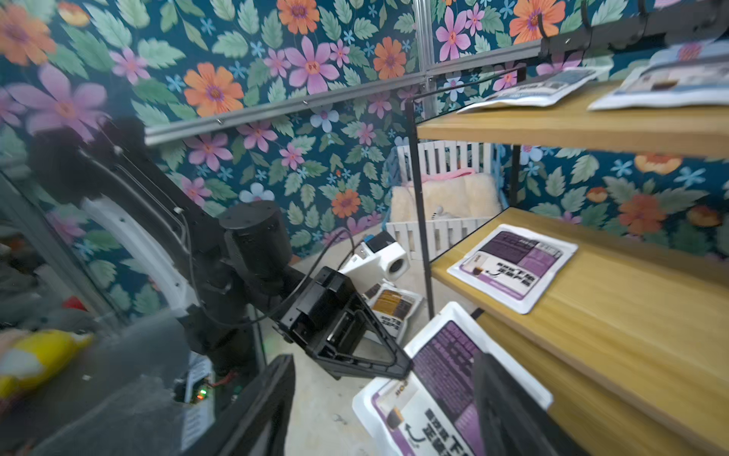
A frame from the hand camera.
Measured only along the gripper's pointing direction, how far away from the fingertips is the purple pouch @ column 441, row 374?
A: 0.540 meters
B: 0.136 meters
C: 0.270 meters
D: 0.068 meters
D
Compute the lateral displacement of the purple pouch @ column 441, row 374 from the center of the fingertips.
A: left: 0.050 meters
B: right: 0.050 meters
B
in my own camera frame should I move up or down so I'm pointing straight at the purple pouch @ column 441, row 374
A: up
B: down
B
